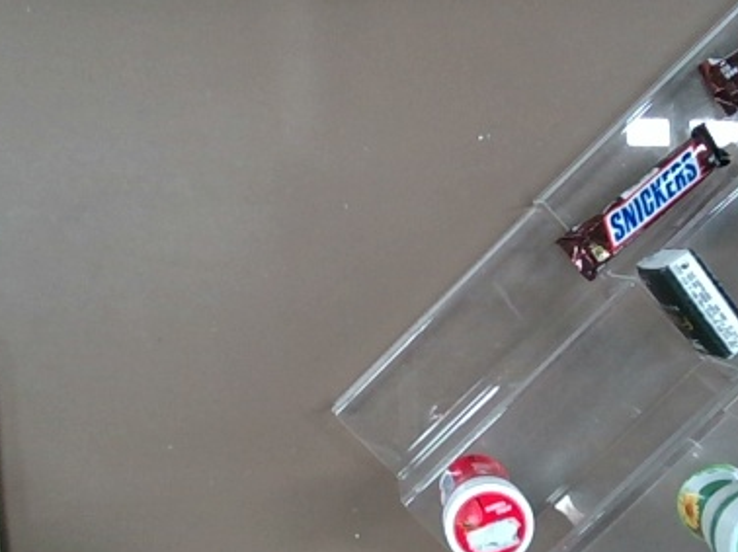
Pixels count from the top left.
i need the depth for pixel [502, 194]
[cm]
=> 61.6 cm
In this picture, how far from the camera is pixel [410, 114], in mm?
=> 615 mm
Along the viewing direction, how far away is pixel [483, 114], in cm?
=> 61.5 cm
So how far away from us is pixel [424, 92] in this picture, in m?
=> 0.615 m
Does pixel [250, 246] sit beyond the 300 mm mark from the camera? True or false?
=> true
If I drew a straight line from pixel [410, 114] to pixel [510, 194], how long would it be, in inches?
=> 3.9 in
